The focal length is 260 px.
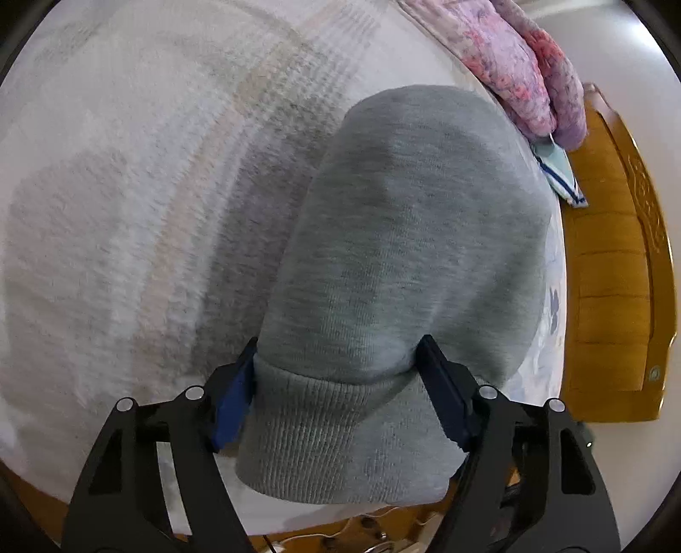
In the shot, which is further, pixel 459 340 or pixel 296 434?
pixel 459 340

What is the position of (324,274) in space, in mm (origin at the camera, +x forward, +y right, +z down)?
(93, -6, 0)

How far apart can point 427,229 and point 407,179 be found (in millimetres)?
21

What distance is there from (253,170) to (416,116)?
86 mm

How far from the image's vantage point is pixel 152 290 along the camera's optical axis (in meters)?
0.091

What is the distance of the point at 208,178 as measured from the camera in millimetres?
110

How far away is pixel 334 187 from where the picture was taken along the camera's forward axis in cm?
9.9

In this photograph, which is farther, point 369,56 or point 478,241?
point 369,56

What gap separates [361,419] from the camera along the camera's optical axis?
0.092 metres

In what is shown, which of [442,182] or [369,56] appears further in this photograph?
[369,56]

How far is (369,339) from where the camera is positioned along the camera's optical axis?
91mm

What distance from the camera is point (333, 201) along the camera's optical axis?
98 millimetres

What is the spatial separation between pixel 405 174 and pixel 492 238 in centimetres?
5.8

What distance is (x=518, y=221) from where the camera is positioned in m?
0.115

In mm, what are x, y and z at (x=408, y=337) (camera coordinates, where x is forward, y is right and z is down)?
(101, 28, 26)

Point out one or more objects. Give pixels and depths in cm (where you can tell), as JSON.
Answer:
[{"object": "pink floral quilt", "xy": [523, 63]}, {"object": "fluffy pale blanket", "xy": [127, 213], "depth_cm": 8.5}, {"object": "grey sweatshirt", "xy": [417, 213], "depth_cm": 9.7}]

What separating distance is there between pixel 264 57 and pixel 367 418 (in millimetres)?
226

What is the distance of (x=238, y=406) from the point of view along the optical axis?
7.7 centimetres
